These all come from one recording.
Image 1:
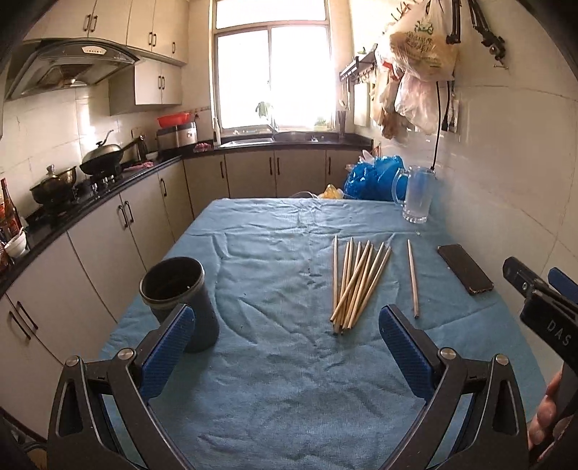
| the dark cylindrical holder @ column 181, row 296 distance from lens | 0.204 m |
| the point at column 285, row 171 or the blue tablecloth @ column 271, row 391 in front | the blue tablecloth @ column 271, row 391 |
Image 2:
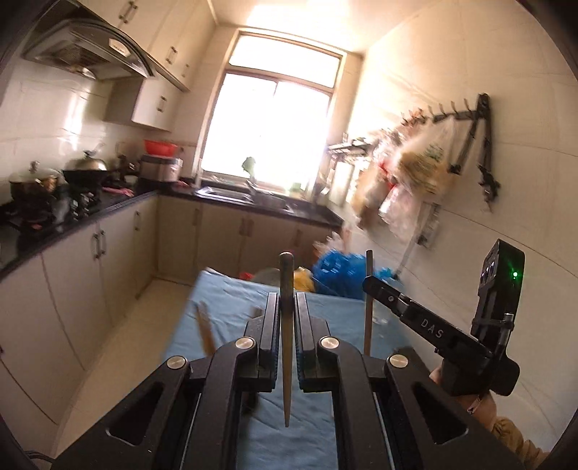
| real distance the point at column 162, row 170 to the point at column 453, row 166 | 1.725 m |
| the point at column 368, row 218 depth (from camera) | 1.254 m |
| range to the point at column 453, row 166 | 0.604 m |
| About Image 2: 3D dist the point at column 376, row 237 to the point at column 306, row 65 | 1.919 m |
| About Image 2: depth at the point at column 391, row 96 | 1.126 m |
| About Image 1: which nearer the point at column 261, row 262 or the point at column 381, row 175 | the point at column 261, row 262 |
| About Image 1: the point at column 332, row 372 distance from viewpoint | 0.227 m |
